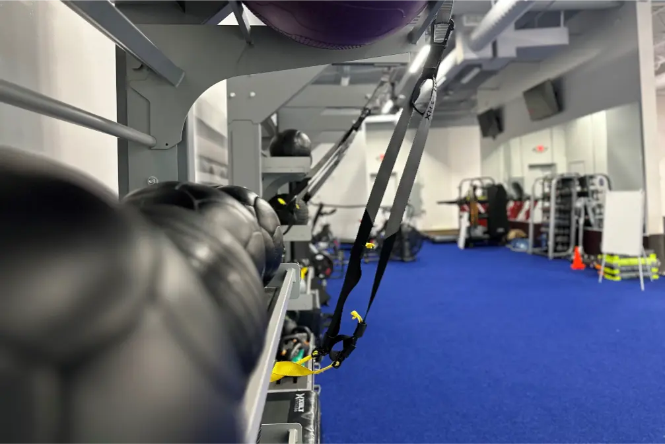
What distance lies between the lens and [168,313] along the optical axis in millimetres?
257

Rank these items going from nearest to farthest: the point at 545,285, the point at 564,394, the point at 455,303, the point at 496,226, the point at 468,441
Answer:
the point at 468,441 → the point at 564,394 → the point at 455,303 → the point at 545,285 → the point at 496,226

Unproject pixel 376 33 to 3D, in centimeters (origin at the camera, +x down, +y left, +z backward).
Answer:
(-41, -9, -88)

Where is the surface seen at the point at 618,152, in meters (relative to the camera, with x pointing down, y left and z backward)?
(-1.02, -4.24, -6.04)

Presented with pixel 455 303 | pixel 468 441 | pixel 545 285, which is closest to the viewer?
pixel 468 441

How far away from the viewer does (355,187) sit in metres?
9.92

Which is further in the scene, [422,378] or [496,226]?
[496,226]

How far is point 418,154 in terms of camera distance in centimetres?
92

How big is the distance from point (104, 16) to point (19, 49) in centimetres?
33

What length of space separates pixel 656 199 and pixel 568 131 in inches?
87.7

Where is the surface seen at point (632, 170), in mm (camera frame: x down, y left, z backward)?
(-735, -4258, -5766)

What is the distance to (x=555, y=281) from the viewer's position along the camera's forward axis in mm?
4766

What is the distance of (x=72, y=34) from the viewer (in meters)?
1.11

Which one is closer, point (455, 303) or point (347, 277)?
point (347, 277)

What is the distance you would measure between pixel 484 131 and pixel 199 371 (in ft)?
35.2

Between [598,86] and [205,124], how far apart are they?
257 inches

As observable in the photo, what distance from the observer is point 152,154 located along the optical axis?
3.69 feet

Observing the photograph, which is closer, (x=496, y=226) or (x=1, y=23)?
(x=1, y=23)

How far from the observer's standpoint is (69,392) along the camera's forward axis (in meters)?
0.21

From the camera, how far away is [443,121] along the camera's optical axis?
13508mm

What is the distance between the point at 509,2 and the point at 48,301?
5249 mm

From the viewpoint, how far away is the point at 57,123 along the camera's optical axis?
1.00m

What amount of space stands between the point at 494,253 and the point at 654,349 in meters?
5.24
